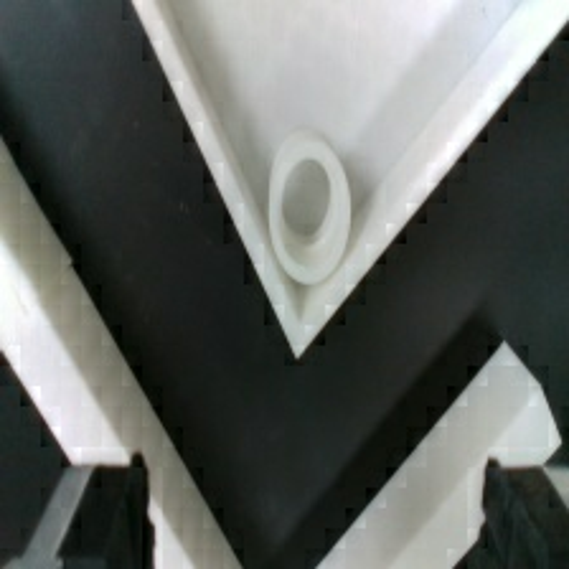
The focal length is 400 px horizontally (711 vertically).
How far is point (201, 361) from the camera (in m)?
0.197
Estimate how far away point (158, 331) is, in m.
0.194
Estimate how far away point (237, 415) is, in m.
0.203
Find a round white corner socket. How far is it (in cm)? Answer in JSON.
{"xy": [308, 260], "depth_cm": 16.5}
